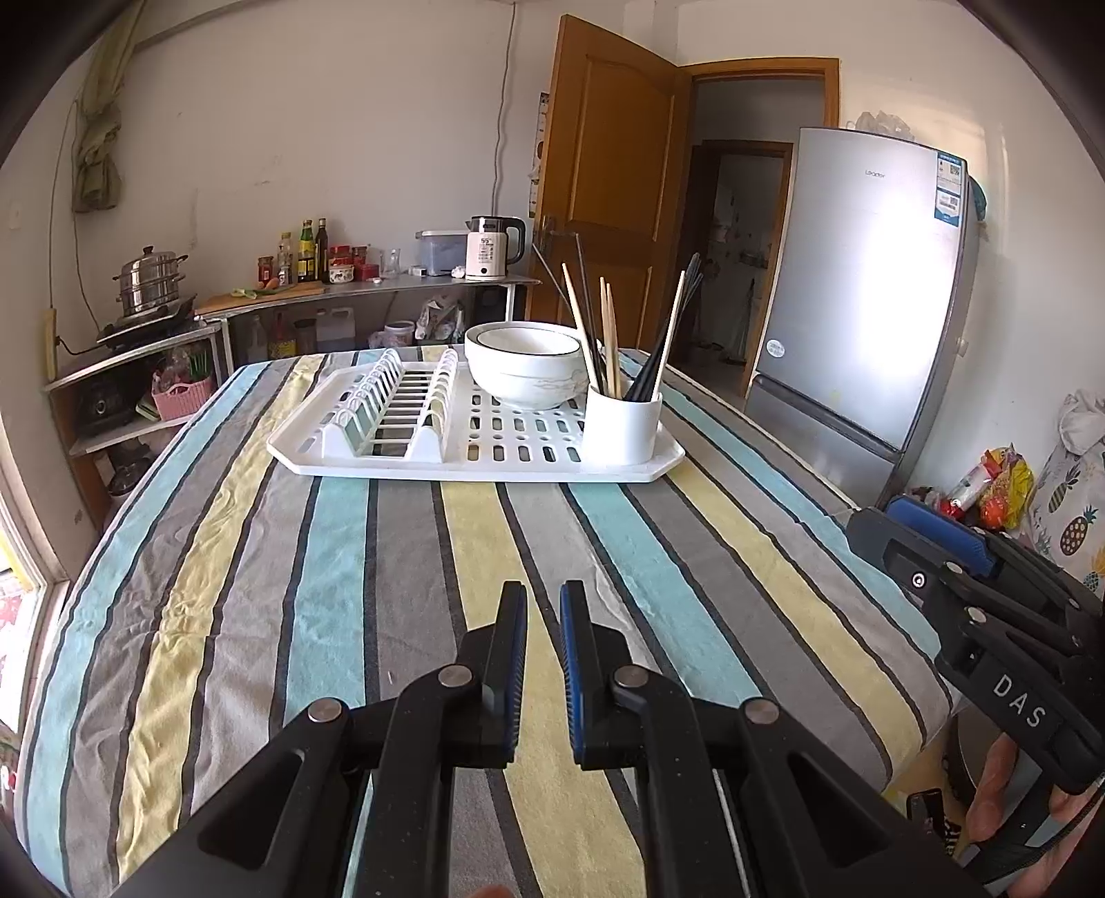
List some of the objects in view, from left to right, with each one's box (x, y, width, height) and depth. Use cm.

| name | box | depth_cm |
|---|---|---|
| wooden cutting board | [194, 281, 131, 35] | 97.1 |
| white dish rack | [267, 348, 418, 134] | 42.0 |
| clear plastic container | [315, 307, 41, 46] | 140.3 |
| clear plastic container | [415, 230, 55, 46] | 141.7 |
| white bowl | [465, 321, 123, 90] | 40.6 |
| electric kettle | [465, 216, 61, 65] | 131.3 |
| white utensil cup | [581, 389, 81, 78] | 36.1 |

